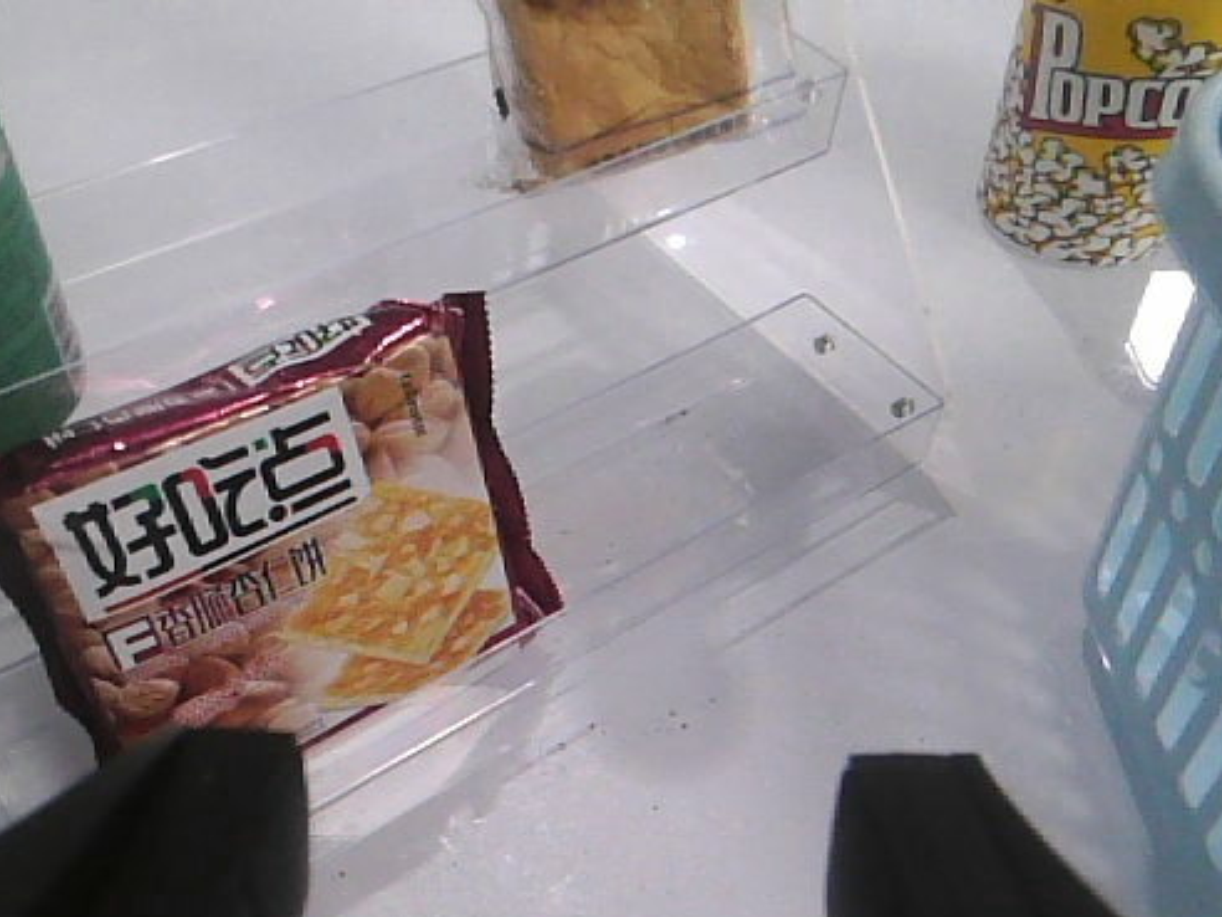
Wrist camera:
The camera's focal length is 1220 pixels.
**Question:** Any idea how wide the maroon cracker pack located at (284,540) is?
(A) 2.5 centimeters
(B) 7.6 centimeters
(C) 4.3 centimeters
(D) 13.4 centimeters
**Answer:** D

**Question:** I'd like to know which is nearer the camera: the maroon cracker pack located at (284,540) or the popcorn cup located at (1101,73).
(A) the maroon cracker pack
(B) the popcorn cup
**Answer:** A

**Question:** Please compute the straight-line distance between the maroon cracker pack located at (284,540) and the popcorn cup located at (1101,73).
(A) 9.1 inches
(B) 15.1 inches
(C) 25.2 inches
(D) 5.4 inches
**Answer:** B

